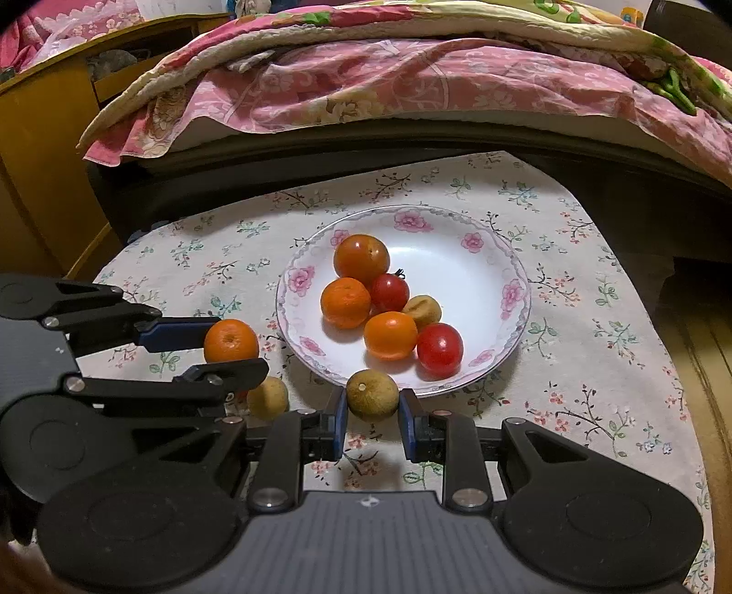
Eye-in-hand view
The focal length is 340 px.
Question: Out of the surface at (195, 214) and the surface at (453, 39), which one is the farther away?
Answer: It would be the surface at (195, 214).

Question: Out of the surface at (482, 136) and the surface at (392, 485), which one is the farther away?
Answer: It would be the surface at (482, 136).

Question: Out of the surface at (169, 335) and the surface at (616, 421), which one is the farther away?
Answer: It would be the surface at (616, 421).

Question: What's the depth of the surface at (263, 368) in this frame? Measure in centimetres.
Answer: 17.2 cm.

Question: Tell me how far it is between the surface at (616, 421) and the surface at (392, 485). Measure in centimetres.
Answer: Roughly 16.2 cm.

